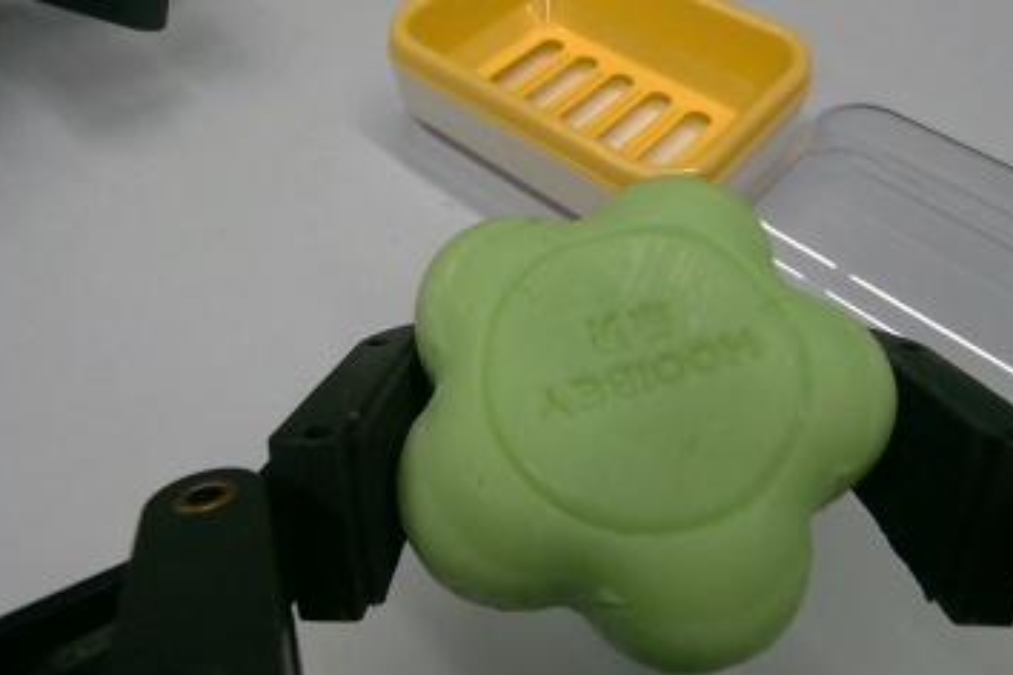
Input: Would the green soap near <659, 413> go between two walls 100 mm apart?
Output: Yes.
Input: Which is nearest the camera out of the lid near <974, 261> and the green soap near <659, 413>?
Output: The green soap.
